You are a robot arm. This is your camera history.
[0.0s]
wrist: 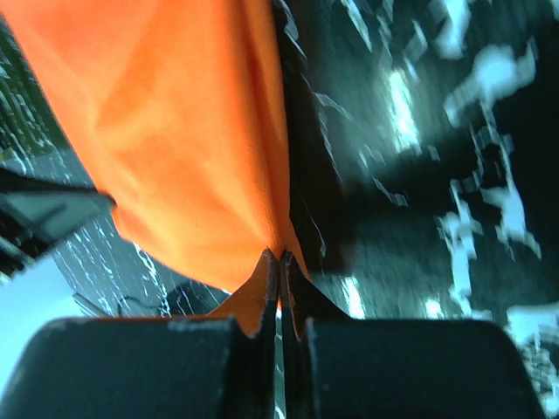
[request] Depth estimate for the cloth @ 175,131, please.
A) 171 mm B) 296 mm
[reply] A
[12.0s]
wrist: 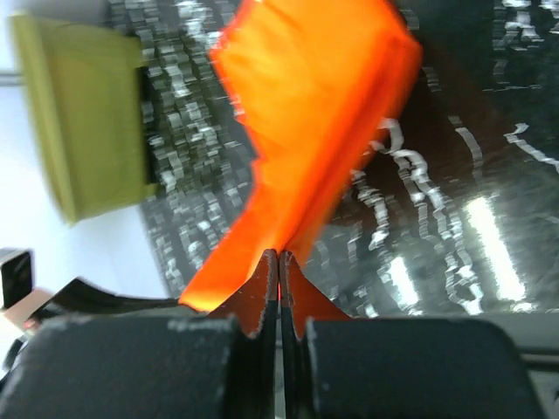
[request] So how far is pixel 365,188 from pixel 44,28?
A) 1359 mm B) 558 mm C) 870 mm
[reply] B
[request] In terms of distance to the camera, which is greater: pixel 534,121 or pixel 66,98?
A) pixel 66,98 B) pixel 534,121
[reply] A
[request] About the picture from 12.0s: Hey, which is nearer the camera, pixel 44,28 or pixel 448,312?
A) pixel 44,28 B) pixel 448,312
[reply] B
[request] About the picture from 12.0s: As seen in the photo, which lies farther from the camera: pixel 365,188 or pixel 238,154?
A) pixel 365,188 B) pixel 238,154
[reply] B
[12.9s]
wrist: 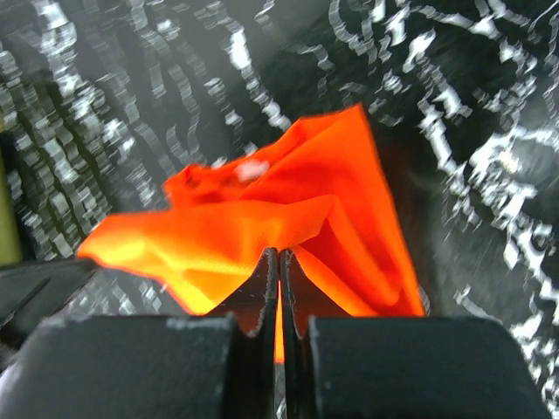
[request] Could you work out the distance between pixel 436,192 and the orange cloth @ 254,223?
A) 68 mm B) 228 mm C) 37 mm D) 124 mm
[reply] D
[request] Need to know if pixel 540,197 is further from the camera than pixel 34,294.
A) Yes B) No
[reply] B
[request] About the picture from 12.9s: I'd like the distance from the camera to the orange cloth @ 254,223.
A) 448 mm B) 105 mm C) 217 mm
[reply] C
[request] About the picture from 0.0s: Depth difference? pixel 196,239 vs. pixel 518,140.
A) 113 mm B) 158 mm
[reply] A
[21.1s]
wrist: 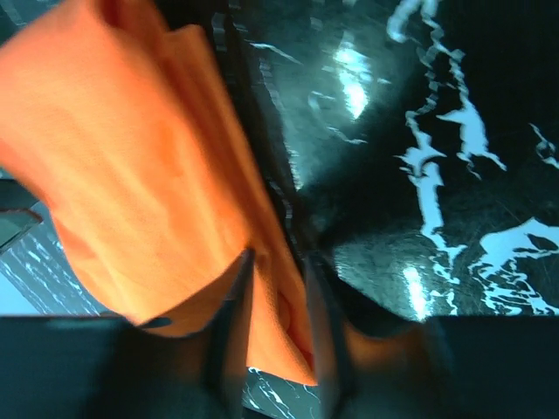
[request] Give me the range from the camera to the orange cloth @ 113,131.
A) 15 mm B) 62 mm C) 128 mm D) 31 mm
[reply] C
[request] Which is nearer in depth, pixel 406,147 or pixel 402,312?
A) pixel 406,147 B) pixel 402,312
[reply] A
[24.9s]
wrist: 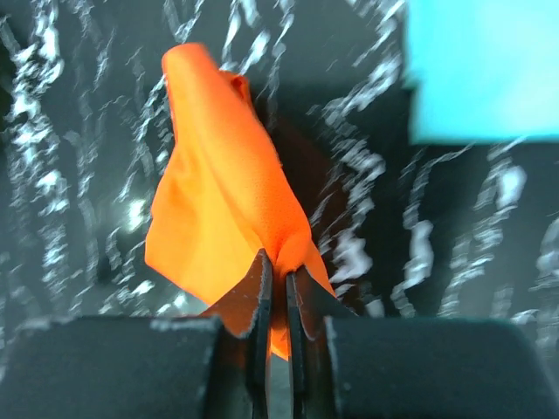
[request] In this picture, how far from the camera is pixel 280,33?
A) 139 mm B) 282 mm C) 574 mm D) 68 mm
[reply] B
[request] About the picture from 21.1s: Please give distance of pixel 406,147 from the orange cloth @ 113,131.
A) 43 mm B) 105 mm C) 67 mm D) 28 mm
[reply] B
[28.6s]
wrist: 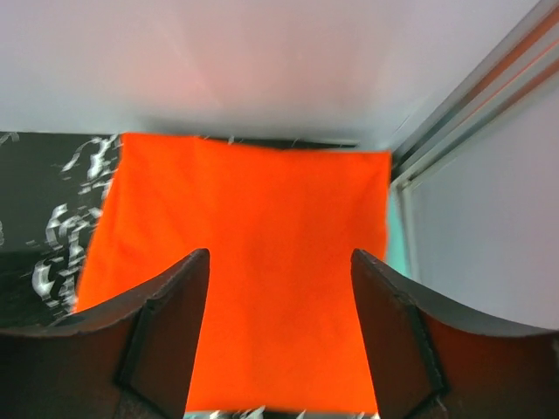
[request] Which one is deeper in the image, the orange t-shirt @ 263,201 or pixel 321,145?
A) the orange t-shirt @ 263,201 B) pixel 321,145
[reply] B
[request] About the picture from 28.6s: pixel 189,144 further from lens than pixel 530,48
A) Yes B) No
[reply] A
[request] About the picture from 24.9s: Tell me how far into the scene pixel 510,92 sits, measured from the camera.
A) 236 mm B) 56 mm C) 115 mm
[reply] A
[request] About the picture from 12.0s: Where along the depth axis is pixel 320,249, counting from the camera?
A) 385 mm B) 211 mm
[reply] A
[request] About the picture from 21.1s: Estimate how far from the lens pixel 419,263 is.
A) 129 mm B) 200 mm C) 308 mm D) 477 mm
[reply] A
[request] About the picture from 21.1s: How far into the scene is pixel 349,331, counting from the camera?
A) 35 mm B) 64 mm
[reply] B
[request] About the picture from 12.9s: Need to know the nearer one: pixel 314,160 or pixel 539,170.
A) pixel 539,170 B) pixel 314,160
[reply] A
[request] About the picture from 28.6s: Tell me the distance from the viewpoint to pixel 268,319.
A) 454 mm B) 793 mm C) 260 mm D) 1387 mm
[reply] C
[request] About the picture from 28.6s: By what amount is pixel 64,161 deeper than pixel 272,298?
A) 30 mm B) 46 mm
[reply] B
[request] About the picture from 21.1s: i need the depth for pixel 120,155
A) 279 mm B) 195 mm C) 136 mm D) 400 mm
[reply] C
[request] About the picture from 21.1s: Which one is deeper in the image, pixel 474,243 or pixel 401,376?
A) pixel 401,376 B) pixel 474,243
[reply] B
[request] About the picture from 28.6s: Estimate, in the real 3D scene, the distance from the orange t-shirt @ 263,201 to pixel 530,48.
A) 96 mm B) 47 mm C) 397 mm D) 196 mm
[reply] D
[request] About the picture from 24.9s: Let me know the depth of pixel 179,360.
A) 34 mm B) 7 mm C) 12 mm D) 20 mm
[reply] A
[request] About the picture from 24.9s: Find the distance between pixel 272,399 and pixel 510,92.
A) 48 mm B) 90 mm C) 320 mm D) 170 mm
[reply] C
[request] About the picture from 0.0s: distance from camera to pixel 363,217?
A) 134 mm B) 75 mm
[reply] A
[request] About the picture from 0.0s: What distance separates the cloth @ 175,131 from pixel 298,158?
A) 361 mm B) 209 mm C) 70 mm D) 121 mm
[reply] C
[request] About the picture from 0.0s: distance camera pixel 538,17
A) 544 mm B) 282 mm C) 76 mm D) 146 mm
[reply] C
